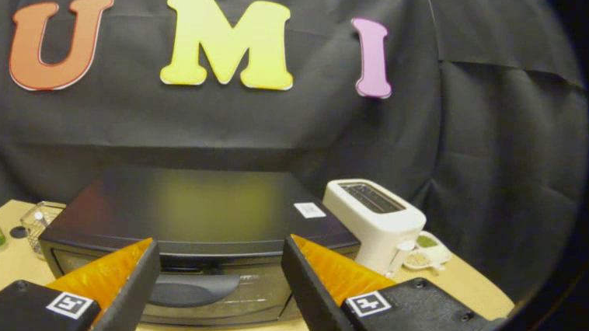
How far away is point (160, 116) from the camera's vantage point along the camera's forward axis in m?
0.518

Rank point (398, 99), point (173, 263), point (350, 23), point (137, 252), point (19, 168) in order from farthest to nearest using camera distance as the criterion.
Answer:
point (398, 99), point (350, 23), point (19, 168), point (173, 263), point (137, 252)

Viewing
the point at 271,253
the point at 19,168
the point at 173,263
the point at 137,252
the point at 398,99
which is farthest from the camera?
the point at 398,99

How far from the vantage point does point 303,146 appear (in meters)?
0.692

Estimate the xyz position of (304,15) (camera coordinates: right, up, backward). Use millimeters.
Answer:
(65, 514, -652)

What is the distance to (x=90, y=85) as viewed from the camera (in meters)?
0.419

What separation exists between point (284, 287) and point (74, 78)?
642mm

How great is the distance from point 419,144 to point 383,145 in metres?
0.212

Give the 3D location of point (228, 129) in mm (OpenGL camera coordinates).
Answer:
(-159, 100, -595)

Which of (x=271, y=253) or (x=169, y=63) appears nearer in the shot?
(x=271, y=253)

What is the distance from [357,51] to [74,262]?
34.63 inches

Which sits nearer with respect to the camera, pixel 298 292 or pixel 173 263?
pixel 298 292

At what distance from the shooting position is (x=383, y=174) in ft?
2.939

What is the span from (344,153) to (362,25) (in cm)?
50.1

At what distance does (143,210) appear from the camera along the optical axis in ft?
0.762

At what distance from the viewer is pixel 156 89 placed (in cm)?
50.3

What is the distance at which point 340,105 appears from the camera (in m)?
0.723

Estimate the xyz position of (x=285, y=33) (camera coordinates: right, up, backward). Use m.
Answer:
(-0.001, 0.424, -0.637)

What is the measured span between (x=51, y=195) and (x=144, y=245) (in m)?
0.598

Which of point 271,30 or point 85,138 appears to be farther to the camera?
point 271,30

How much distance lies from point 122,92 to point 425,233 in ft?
2.770

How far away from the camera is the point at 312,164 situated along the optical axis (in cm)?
72.6

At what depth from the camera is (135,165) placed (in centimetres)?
50.8
